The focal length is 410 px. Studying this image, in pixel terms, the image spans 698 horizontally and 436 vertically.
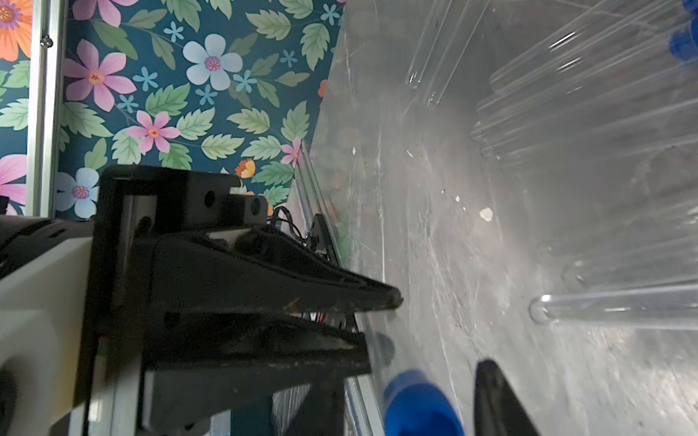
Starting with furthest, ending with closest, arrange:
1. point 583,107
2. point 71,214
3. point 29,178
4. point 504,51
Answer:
1. point 71,214
2. point 29,178
3. point 504,51
4. point 583,107

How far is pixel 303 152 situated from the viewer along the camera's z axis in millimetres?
767

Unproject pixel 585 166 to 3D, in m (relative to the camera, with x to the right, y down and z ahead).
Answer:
(0.119, -0.024, 0.194)

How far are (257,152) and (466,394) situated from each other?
1.994 feet

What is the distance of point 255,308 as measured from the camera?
6.02 inches

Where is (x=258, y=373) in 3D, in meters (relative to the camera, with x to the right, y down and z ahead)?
(-0.029, 0.048, 0.153)

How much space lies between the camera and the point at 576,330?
19.8 cm

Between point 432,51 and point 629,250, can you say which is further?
point 432,51

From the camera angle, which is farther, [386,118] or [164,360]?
[386,118]

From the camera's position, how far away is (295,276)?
15.4 cm

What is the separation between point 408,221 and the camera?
0.36m

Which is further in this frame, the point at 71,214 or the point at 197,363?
the point at 71,214

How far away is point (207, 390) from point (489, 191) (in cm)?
18.9

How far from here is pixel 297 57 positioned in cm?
69.9

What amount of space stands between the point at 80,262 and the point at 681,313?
0.703 ft

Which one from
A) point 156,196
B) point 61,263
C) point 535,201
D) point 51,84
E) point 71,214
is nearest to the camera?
point 61,263

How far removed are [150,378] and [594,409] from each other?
0.18 meters

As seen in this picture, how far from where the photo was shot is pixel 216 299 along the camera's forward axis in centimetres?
15.1

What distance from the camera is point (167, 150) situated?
761 mm

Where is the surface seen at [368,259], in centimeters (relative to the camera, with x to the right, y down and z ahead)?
(2.4, 3.7, 44.3)

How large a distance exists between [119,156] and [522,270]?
726mm

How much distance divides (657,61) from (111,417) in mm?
243

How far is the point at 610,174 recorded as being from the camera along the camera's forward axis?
180mm
